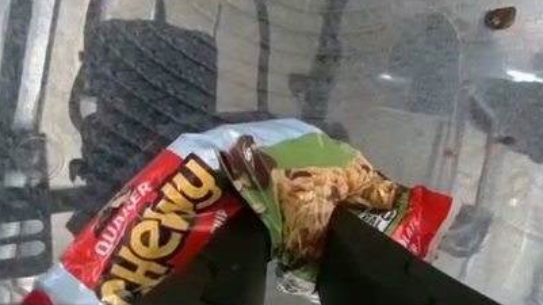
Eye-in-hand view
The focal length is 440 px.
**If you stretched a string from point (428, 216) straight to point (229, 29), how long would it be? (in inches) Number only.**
2.6

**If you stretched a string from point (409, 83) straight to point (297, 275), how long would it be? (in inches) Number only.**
2.6

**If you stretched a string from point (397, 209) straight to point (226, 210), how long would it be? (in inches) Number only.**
1.6

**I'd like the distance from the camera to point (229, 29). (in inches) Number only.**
4.3

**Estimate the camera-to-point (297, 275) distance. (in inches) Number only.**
3.6

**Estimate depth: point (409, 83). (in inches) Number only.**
5.0

